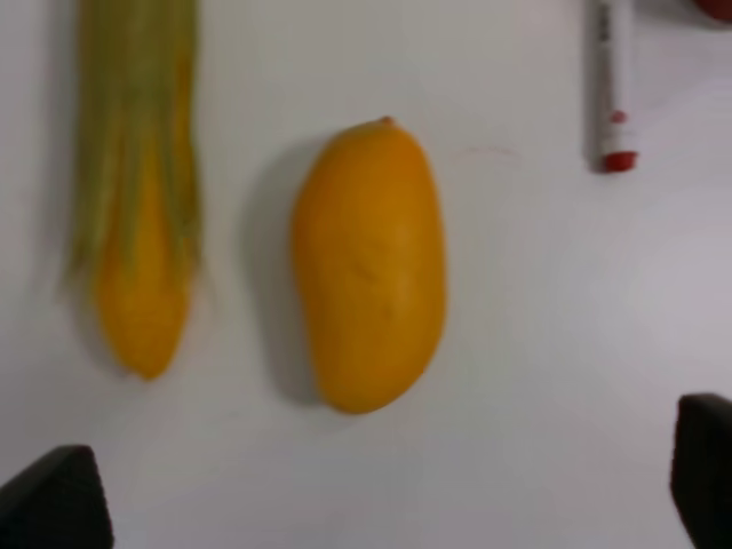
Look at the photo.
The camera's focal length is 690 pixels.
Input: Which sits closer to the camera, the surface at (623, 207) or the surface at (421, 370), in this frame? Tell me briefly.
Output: The surface at (421, 370) is in front.
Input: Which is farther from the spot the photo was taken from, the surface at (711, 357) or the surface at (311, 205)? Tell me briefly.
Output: The surface at (711, 357) is further.
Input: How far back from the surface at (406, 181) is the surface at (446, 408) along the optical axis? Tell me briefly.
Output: 51mm, approximately.
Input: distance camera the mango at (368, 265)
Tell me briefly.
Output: About 255mm from the camera.
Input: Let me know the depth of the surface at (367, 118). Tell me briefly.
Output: Its depth is about 315mm.
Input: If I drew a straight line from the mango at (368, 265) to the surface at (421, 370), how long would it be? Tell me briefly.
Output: Just about 50mm.
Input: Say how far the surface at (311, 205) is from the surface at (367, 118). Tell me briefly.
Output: Somewhere around 71mm.
